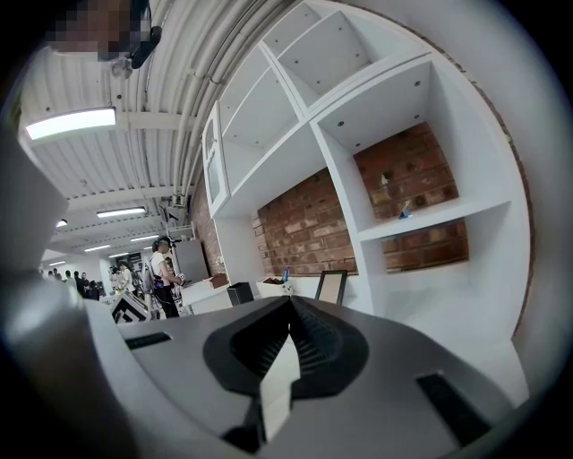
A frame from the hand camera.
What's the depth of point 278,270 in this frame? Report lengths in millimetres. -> 864 millimetres
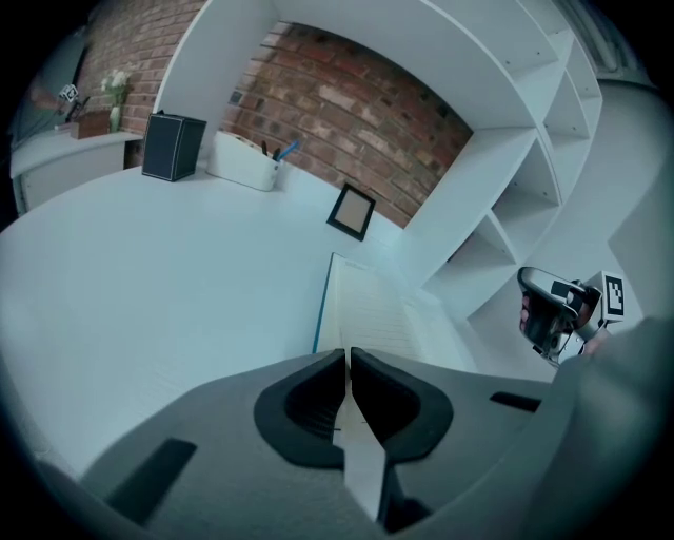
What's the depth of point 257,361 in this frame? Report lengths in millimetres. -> 118 millimetres
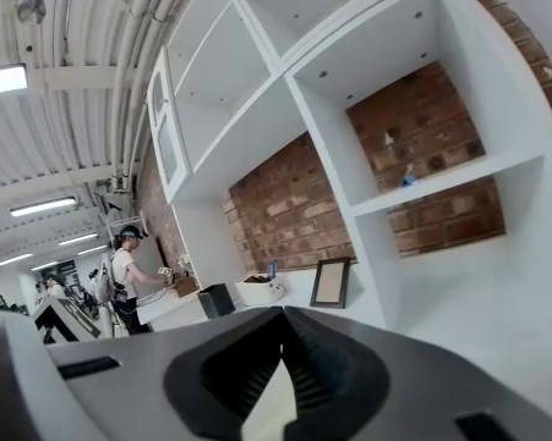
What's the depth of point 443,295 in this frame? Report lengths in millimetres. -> 281 millimetres
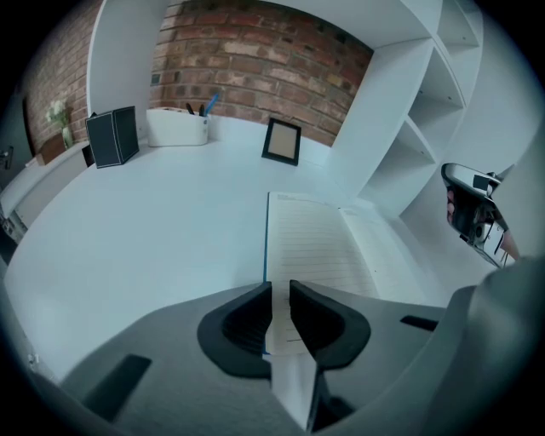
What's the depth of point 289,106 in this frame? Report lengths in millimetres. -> 376 millimetres
